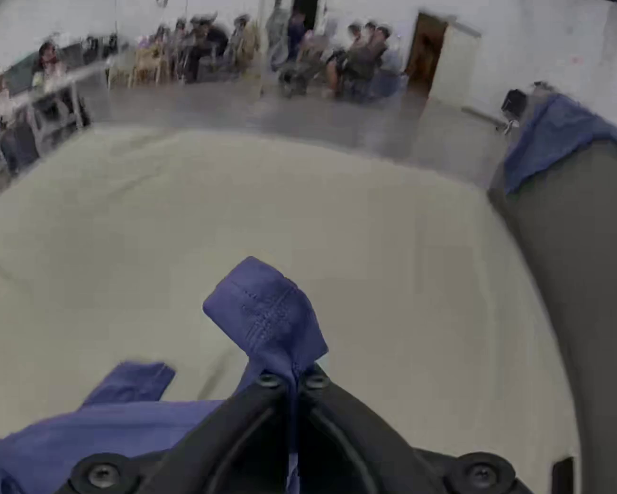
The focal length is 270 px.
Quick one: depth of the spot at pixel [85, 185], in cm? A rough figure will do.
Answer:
67 centimetres
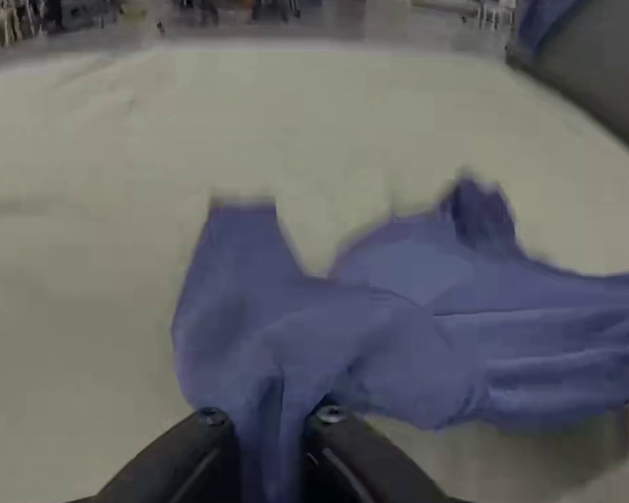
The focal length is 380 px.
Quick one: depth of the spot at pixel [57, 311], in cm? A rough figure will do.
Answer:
33 centimetres
